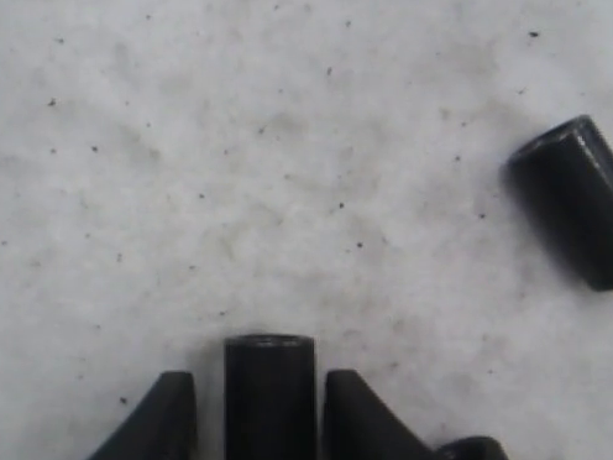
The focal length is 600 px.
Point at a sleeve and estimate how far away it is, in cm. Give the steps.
Position in the image: (272, 437)
Edge pixels: (225, 432), (317, 432)
Span in pixels = 317 − 225 = 92 px
Actual span ≈ 1.7 cm
Depth = focal length × actual span ÷ span in pixels = 600 × 1.7 ÷ 92 = 11.1 cm
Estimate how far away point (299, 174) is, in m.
0.13
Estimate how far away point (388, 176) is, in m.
0.13
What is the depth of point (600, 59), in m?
0.14
